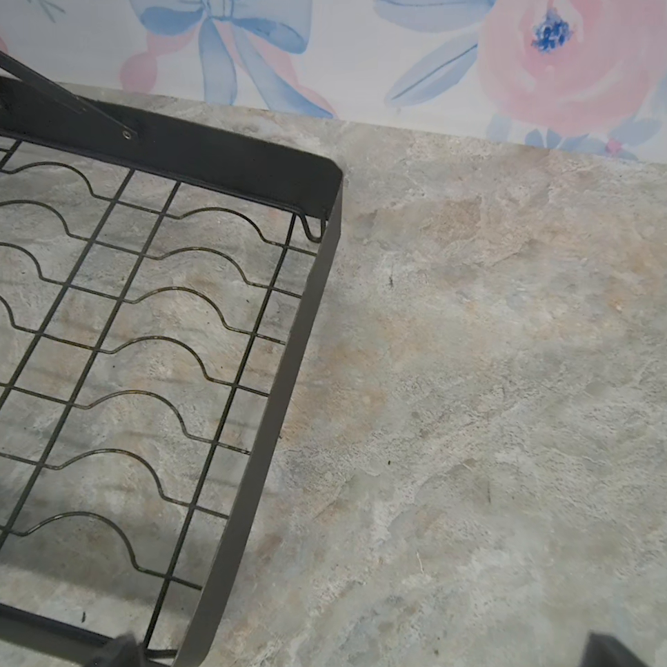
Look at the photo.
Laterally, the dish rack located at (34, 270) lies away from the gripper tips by 22.3 centimeters left.
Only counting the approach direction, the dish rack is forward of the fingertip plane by 26.3 centimeters.
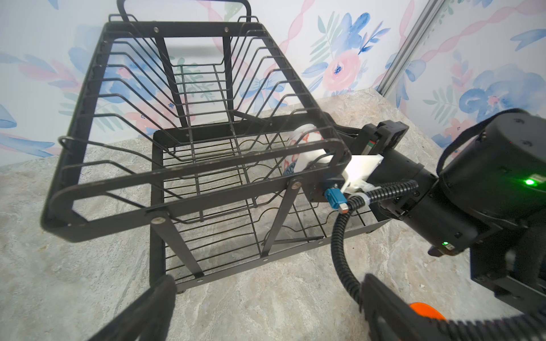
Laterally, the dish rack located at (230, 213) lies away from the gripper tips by 7.2 centimeters left.
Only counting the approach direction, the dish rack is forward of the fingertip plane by 24.8 centimeters.
